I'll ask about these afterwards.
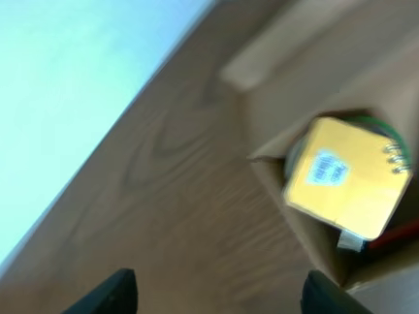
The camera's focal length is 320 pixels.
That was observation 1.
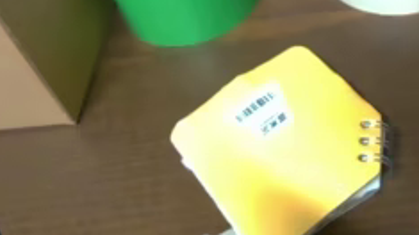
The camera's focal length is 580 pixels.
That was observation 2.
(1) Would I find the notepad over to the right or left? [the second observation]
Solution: right
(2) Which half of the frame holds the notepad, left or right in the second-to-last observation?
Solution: right
